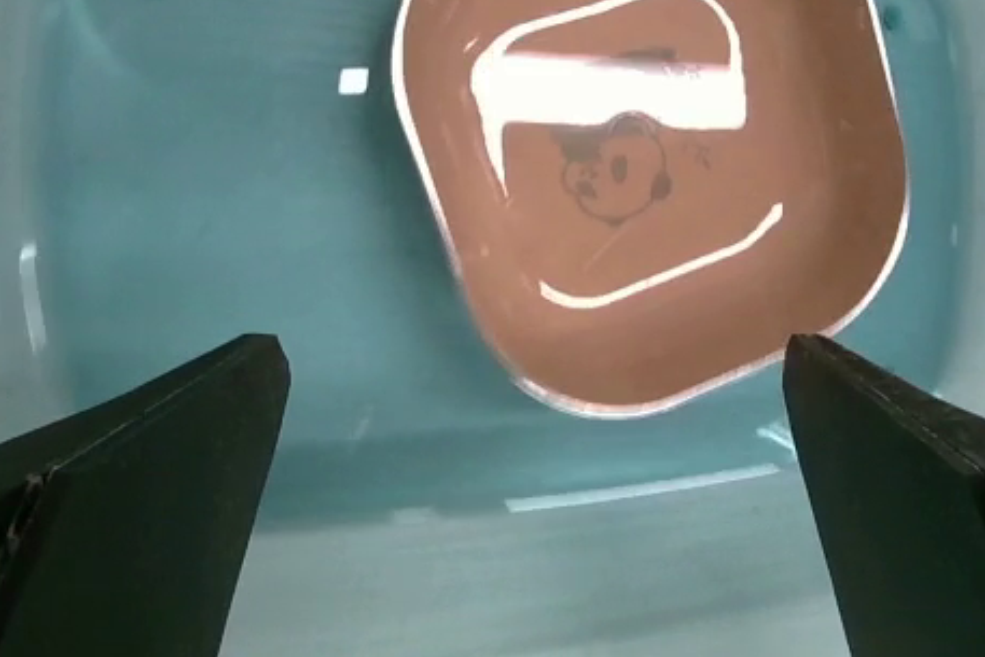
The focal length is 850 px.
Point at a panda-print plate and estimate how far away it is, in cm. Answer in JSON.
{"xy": [641, 65], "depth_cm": 25.4}
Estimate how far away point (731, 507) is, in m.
0.293
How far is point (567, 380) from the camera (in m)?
0.230
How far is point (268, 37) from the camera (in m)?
0.236
